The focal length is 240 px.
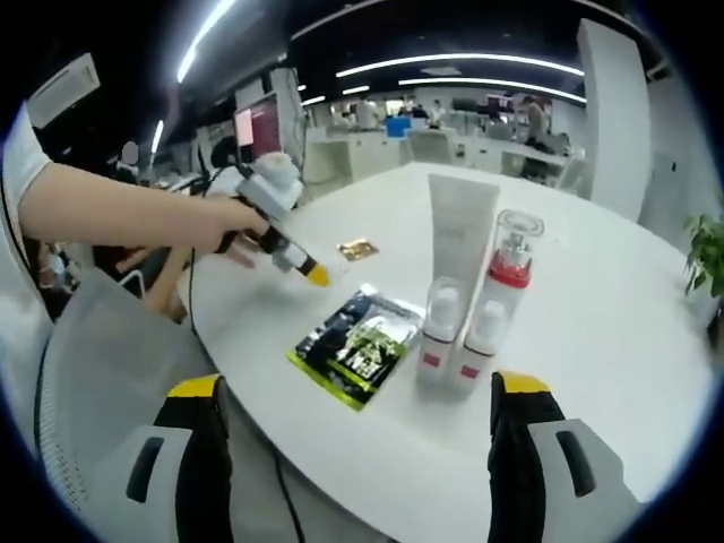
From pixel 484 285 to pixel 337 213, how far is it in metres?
0.521

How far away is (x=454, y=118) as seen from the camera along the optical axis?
3914 millimetres

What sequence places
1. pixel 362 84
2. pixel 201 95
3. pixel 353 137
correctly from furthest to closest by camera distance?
pixel 362 84 → pixel 353 137 → pixel 201 95

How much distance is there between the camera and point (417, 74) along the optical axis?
3585 millimetres

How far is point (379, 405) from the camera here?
21.5 cm

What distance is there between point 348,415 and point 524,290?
0.198 meters

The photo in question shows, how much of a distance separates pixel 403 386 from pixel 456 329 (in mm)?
99

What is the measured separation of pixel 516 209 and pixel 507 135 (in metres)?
3.735

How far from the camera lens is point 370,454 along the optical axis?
173 mm

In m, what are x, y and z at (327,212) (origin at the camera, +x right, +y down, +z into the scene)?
(-0.087, -0.171, 0.660)

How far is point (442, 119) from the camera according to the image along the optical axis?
4054mm

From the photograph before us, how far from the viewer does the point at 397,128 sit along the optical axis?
2492 millimetres

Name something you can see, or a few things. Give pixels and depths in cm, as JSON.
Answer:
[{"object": "pouch", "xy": [353, 345], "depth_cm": 28.0}, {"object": "white tube", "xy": [458, 243], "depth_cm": 19.2}, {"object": "gold sachet", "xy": [356, 249], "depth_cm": 47.0}, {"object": "red collar", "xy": [506, 270], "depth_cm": 16.2}]

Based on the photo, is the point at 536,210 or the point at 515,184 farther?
the point at 515,184

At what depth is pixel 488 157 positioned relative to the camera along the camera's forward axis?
1.869 meters

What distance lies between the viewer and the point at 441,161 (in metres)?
1.813

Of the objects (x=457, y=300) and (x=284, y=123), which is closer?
(x=457, y=300)

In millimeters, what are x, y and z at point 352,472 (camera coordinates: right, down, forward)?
(-5, 178, 159)
